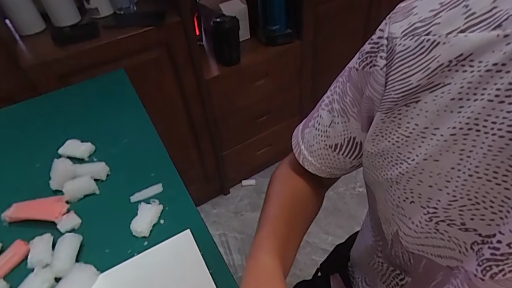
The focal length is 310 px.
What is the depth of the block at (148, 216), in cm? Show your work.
Edges: (154, 199), (138, 237)
Physical size ≈ 6.0 cm
Apparent size = √((154 − 138)² + (237 − 199)²) = 41 px
Depth = focal length × physical size / apparent size = 310 × 6.0 / 41 = 45.4 cm
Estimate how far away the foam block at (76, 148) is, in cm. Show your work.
Edges: (61, 146), (93, 152)
Physical size ≈ 6.0 cm
Apparent size = √((93 − 61)² + (152 − 146)²) = 33 px
Depth = focal length × physical size / apparent size = 310 × 6.0 / 33 = 56.4 cm
